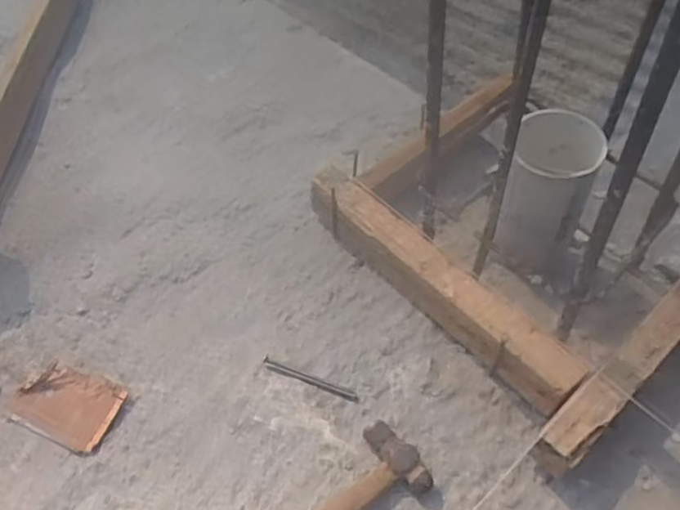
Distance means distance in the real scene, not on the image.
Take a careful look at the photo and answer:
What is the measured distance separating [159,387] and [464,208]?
0.429 meters

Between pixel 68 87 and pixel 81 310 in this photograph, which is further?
pixel 68 87

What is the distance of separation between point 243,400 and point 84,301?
247 millimetres

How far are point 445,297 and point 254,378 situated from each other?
0.732 feet

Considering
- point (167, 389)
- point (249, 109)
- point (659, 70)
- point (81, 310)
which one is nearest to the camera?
point (659, 70)

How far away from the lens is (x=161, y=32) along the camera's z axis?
0.985 meters

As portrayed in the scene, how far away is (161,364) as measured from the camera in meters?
0.680

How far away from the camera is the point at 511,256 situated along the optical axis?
0.672 metres

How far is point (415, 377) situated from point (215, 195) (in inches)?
14.24

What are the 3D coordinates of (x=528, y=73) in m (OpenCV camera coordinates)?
(0.131, -0.126, 0.420)

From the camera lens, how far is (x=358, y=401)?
63.5cm

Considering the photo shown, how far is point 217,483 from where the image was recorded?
60.0 cm

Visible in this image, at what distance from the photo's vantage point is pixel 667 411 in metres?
0.608

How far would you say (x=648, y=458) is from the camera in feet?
1.943

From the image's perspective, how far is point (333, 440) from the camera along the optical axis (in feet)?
2.015

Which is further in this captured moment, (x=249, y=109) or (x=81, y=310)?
(x=249, y=109)

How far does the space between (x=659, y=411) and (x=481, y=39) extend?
102.9 cm

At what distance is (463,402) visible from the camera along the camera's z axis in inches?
24.67

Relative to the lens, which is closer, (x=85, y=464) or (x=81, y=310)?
(x=85, y=464)

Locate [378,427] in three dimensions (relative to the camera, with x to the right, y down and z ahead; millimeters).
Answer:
(38, 170, 596)

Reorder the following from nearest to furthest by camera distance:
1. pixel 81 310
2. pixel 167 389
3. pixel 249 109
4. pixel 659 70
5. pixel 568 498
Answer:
pixel 659 70
pixel 568 498
pixel 167 389
pixel 81 310
pixel 249 109

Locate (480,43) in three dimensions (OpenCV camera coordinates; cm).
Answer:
(32.6, -49.2, 141.2)

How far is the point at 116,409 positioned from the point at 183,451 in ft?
0.306
